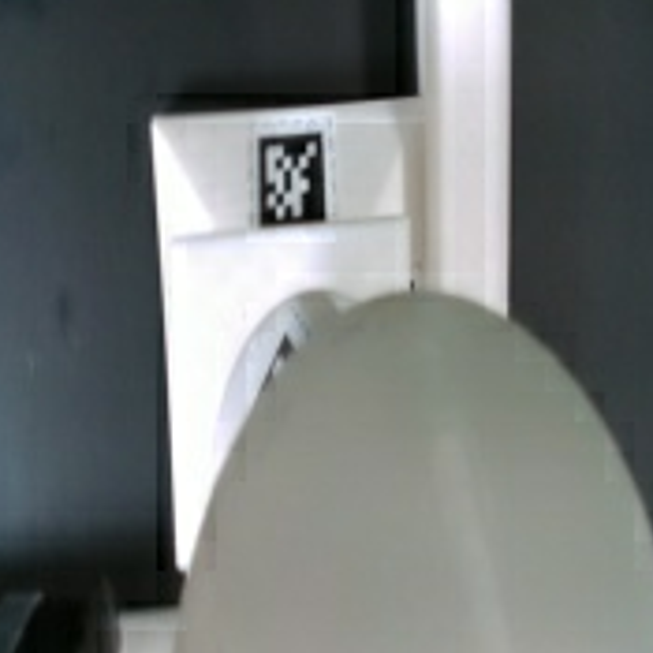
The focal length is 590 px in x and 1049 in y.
What distance separates pixel column 546, row 416 from pixel column 315, row 121? I need it in inches. Just the number. 4.8
farther from camera: pixel column 546, row 416 or pixel column 595, row 166? pixel column 595, row 166
distance from pixel column 610, row 378 to pixel column 490, row 367? I need it in inches. Just the number. 6.2
